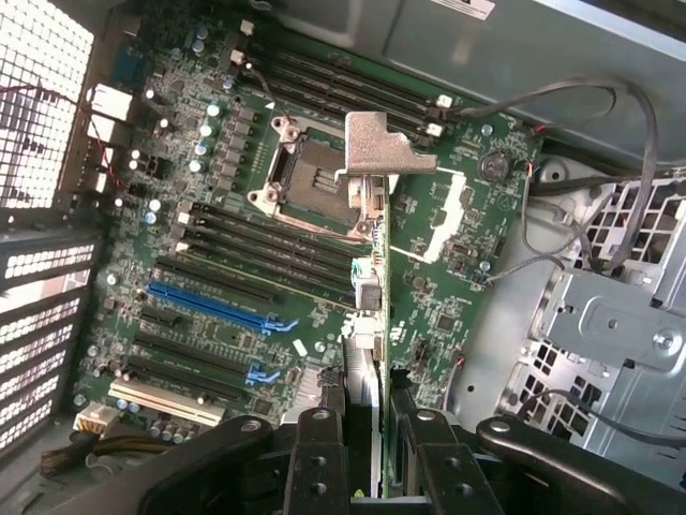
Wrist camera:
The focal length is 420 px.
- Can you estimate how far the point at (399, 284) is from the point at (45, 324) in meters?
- Estimated: 0.242 m.
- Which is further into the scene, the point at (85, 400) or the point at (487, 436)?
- The point at (85, 400) is further.
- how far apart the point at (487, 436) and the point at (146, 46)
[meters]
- About 0.324 m apart.
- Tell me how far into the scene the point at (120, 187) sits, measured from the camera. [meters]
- Depth: 0.298 m.
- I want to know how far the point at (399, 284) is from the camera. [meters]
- Approximately 0.323 m.
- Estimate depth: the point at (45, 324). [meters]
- It's roughly 0.270 m from the lens.
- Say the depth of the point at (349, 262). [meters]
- The point at (349, 262) sits about 0.315 m away.
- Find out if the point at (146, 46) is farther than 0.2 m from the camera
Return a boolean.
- True
